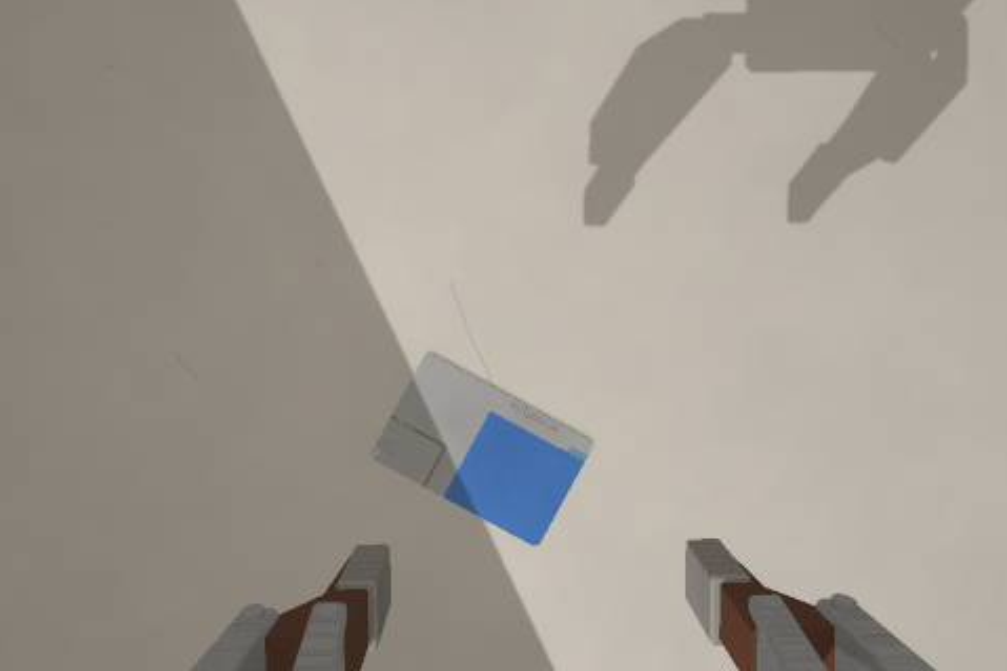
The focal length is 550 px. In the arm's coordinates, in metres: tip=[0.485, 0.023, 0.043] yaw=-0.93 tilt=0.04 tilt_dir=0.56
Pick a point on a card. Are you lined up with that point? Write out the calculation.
Card: pixel (482, 449)
Where the gripper would land: (519, 449)
Gap right in the picture: about -0.016 m
Gap up in the picture: about 0.001 m
Picture right, in the arm's axes = (cos(yaw), sin(yaw)) = (cos(-0.93), sin(-0.93)) = (0.598, -0.802)
Picture up, in the arm's axes = (-sin(yaw), cos(yaw)) = (0.802, 0.598)
Move = gap right * picture right + gap up * picture up = -0.016 * (0.598, -0.802) + 0.001 * (0.802, 0.598) = (-0.009, 0.013) m
New position = tip + move = (0.485, 0.023) + (-0.009, 0.013) = (0.476, 0.036) m
Length of the move = sqrt((-0.009)^2 + 0.013^2) = 0.016 m
Lined up (within 0.02 m)? 0.016 < 0.02, so yes
